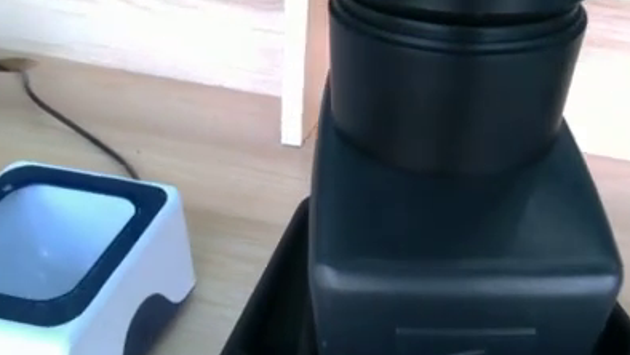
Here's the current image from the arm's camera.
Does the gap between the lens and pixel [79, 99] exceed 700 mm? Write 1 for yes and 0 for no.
0
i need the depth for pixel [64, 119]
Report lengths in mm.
488
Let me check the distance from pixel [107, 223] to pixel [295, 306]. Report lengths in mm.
188
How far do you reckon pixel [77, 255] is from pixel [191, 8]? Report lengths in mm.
364
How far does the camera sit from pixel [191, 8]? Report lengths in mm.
541
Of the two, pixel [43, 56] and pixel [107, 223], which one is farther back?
pixel [43, 56]
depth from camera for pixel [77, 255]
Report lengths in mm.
236
